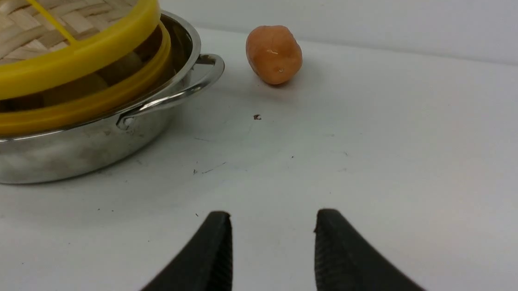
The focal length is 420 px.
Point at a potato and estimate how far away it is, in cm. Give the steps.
Position in the image: (273, 49)
Edge pixels: (257, 27), (289, 79)
Apparent span = √((289 − 257)² + (79 − 27)²) = 61 px
Actual span ≈ 6.3 cm
Distance from the camera = focal length × actual span / apparent span = 420 × 6.3 / 61 = 43.4 cm
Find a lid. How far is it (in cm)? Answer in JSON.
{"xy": [45, 30], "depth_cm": 29.9}
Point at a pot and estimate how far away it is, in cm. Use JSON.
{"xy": [55, 155], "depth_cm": 29.5}
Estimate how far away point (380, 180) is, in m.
0.335
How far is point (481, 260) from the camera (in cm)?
27.7
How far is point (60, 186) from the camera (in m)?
0.331
